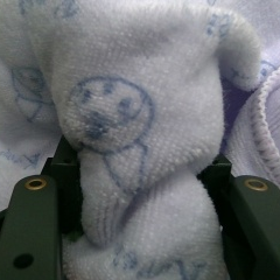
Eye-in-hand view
So how far away from us is point <146, 56> in this picture? Round it. About 7 centimetres.
The towel at <119, 105> is how far from the camera? Round it. About 7 centimetres.
distance from the towel at <119, 105> to point <273, 220>? Round it. About 5 centimetres.
From where this photo was taken, how far away is point <181, 128>? Round it. About 7 centimetres.
Straight-line distance, point <211, 108> to point <181, 128>? Round it. About 1 centimetre.
Give me the depth of point <211, 108>. Round it. About 7 centimetres.
Distance of point <242, 256> relative to point <18, 91>? Round it. About 9 centimetres.
